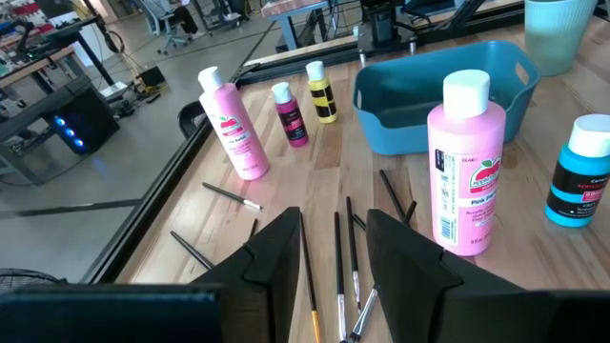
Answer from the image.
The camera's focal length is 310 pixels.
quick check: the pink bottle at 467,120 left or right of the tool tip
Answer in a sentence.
To reach the pink bottle at 467,120, the hand has to go right.
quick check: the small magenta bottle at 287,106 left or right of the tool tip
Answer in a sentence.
To reach the small magenta bottle at 287,106, the hand has to go left.
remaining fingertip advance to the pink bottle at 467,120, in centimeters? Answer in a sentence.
The along-axis distance from the fingertips to the pink bottle at 467,120 works out to 10.9 cm.
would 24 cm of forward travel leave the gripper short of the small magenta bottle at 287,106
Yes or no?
yes
